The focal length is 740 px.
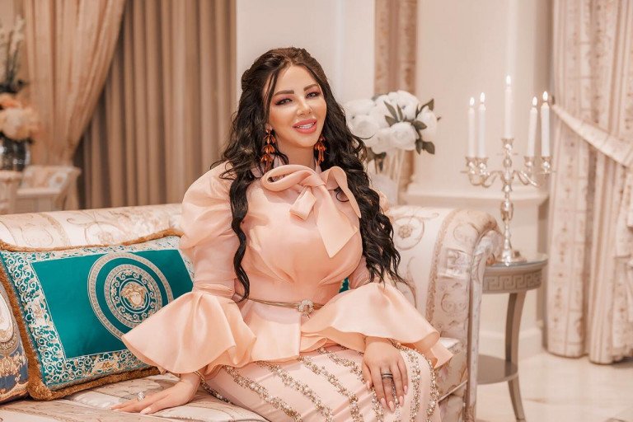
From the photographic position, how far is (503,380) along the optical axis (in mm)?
2650

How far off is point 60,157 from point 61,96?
219mm

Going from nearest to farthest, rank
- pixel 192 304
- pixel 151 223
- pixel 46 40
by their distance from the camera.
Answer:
pixel 192 304
pixel 151 223
pixel 46 40

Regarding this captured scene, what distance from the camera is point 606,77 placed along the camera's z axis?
3.46 metres

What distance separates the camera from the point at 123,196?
3010mm

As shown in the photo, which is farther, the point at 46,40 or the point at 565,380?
the point at 565,380

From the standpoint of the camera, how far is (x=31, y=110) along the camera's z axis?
256 cm

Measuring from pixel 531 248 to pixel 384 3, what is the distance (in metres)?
1.45

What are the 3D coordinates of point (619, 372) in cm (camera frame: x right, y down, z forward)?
(142, 76, 345)

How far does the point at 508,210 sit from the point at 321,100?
1188 mm

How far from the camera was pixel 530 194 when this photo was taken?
3.60 metres

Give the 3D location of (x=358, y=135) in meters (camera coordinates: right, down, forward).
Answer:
(0.15, -0.27, 2.68)

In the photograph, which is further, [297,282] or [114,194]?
[114,194]

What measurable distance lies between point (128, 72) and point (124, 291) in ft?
4.27

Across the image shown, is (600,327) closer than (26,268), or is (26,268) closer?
(26,268)

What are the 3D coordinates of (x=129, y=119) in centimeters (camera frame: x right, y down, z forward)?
(-75, -36, 295)

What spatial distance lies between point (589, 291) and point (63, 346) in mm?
2743

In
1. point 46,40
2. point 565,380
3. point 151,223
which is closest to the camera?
point 151,223

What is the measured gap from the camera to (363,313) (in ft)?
5.64

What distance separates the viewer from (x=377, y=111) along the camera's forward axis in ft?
8.87

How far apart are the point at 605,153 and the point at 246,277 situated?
2287 mm

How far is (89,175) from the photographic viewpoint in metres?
2.79

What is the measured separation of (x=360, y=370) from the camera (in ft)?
5.41
